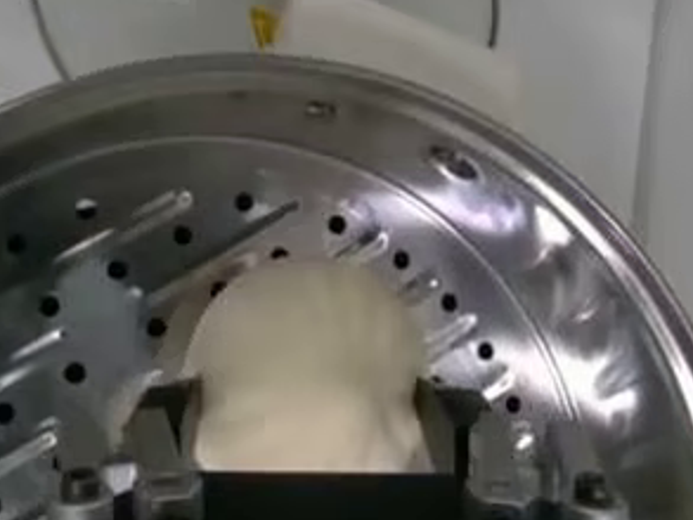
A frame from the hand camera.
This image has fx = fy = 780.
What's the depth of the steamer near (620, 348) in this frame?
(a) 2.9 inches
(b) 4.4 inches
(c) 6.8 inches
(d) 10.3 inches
d

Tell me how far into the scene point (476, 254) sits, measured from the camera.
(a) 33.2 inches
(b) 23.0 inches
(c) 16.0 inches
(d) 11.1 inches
d

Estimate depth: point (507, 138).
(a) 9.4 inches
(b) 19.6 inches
a

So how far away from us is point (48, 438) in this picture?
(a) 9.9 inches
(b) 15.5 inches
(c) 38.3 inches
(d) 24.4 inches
a

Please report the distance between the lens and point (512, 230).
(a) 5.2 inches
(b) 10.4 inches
b

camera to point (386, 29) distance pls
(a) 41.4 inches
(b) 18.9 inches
b

